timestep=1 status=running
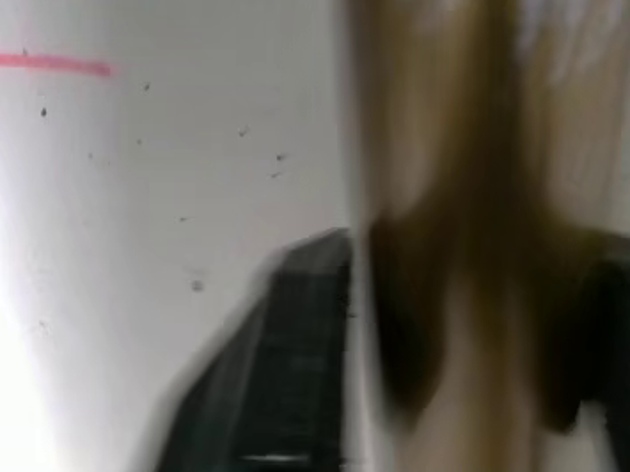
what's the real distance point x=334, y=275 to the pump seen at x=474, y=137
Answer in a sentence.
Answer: As the crow flies, point x=334, y=275 to the pump seen at x=474, y=137 is 2.1cm.
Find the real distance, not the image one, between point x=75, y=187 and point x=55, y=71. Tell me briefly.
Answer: Between point x=75, y=187 and point x=55, y=71, the distance is 1.9cm.
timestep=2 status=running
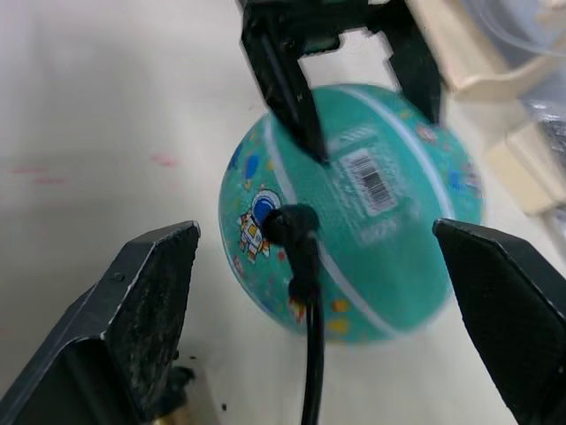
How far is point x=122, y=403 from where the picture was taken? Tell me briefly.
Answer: Point x=122, y=403 is at a depth of 6.1cm.
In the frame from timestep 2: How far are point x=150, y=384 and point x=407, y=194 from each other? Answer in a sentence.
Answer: A straight line from point x=150, y=384 to point x=407, y=194 would be 11.8cm long.
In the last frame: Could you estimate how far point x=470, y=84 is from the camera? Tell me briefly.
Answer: Looking through the camera, point x=470, y=84 is about 47.6cm away.
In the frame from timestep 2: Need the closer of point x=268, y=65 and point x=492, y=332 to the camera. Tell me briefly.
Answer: Depth-wise, of point x=268, y=65 and point x=492, y=332, the nearer is point x=492, y=332.
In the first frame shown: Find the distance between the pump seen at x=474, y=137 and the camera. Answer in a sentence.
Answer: From where the picture was taken, the pump seen at x=474, y=137 is about 7.1cm away.
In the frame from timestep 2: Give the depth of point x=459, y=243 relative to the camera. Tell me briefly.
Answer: By my estimate, point x=459, y=243 is 8.8cm from the camera.
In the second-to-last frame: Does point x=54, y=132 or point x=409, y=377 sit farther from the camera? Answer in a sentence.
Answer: Between point x=409, y=377 and point x=54, y=132, the one that lies farther from the camera is point x=54, y=132.
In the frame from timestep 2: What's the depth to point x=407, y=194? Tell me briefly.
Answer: Looking through the camera, point x=407, y=194 is about 14.5cm away.
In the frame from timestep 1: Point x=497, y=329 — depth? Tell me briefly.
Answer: Along the camera's viewing axis, point x=497, y=329 is 7.8cm out.
